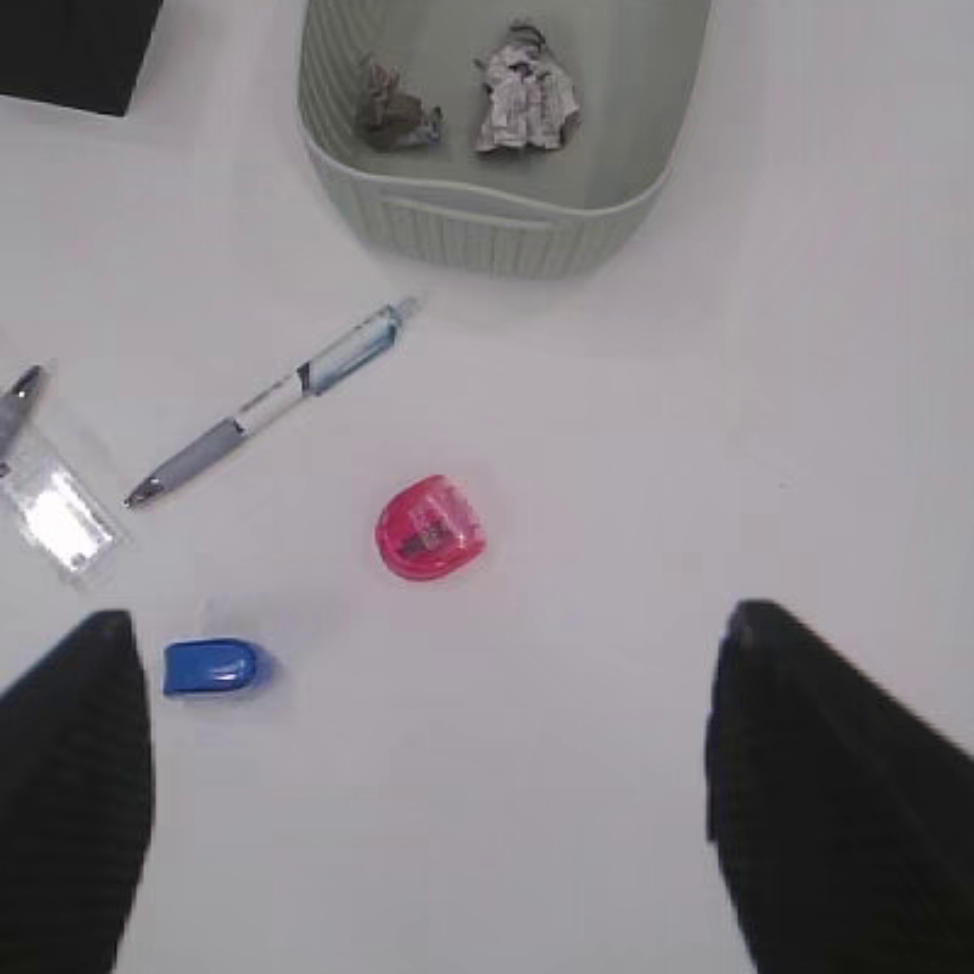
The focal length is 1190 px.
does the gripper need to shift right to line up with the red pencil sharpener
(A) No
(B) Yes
(B)
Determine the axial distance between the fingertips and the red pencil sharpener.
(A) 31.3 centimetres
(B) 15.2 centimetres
(A)
